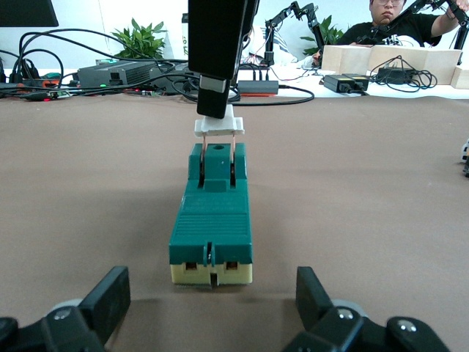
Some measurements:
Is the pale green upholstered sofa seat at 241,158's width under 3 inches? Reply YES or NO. Not in this picture.
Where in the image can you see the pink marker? Pink marker not visible.
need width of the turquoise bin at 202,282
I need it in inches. Not in frame.
